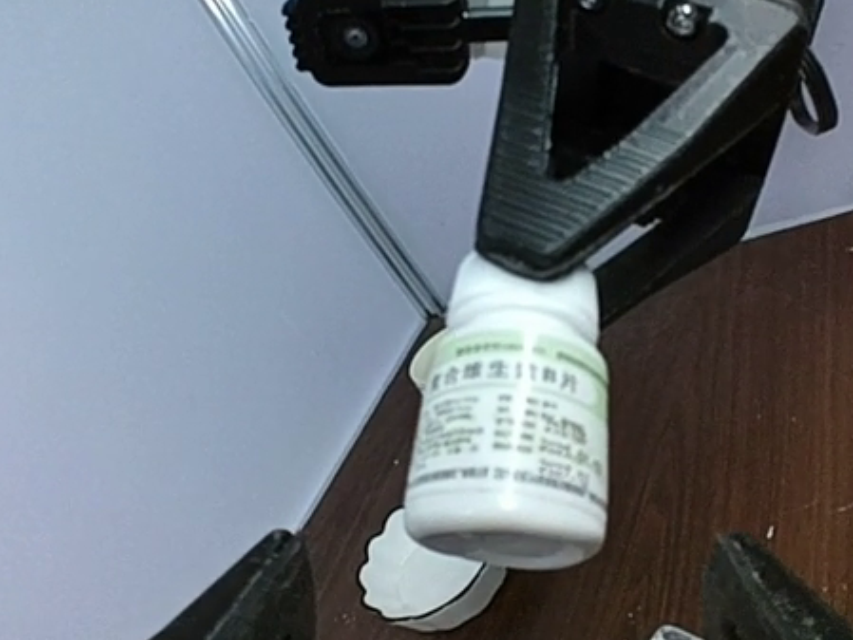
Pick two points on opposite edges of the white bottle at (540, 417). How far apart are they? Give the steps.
Actual span ≈ 2.7 cm
Edges: (423, 401), (607, 427)
Apparent span = sqrt((607 - 423)^2 + (427 - 401)^2) = 186 px
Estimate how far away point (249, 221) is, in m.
0.78
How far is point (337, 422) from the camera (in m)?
0.80
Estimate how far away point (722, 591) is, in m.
0.08
